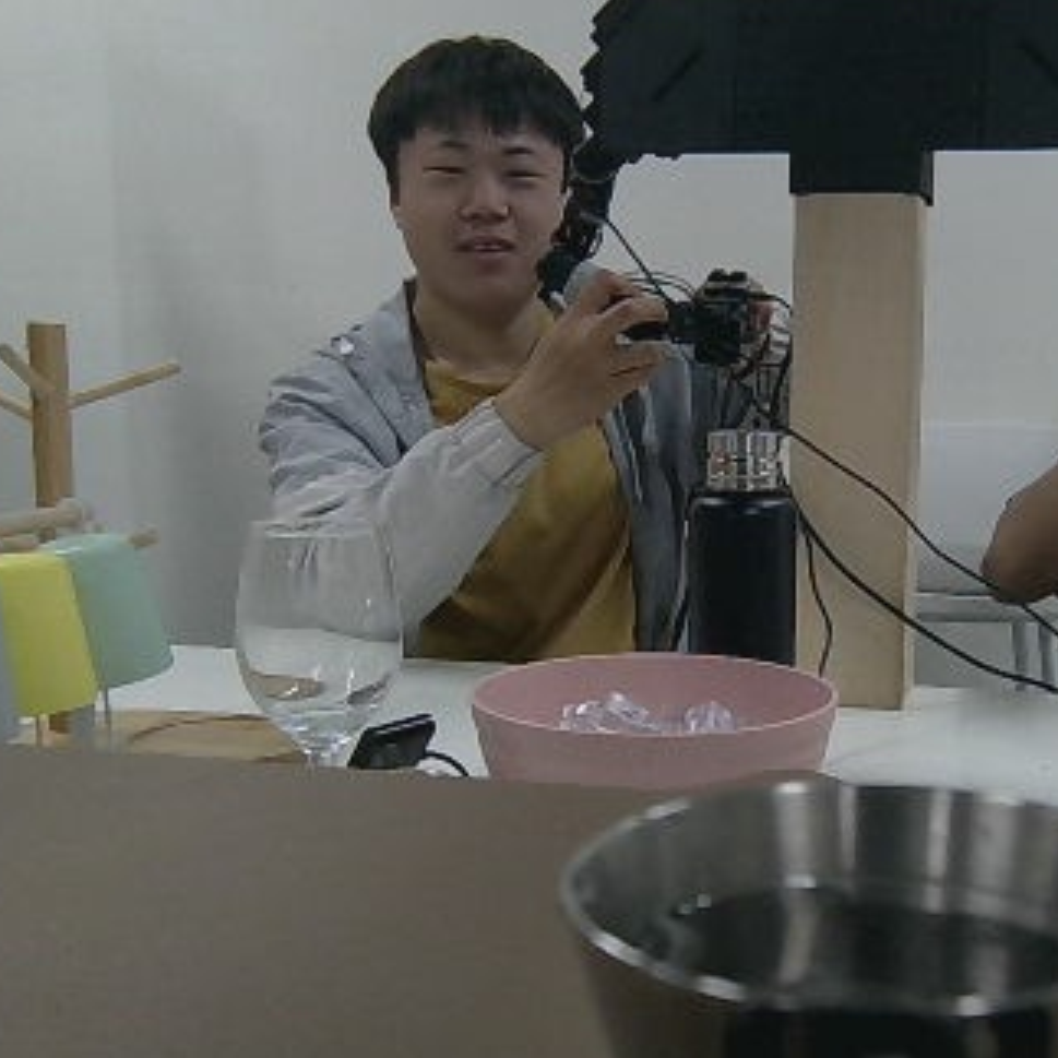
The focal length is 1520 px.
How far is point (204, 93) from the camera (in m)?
2.528
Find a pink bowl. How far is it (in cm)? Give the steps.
Location: (515, 748)
Endpoints: (473, 720), (833, 720)
Size in pixels = 833 - 473 = 360 px
Physical size ≈ 18.0 cm
Distance from the camera = focal length * physical size / size in pixels = 1520 * 18.0 / 360 = 76.0 cm
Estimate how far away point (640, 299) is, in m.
1.198
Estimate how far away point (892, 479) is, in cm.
117.7
